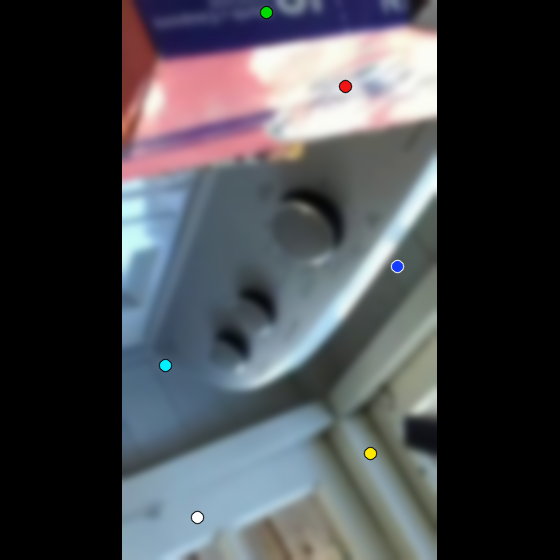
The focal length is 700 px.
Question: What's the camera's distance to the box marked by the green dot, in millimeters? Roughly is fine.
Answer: Close to 279 mm.

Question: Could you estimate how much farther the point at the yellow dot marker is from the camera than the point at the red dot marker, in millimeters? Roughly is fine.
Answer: The gap is 781 mm.

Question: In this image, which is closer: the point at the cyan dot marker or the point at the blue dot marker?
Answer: Going with the point at the blue dot marker.

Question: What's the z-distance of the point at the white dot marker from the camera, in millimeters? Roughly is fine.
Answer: Around 1023 mm.

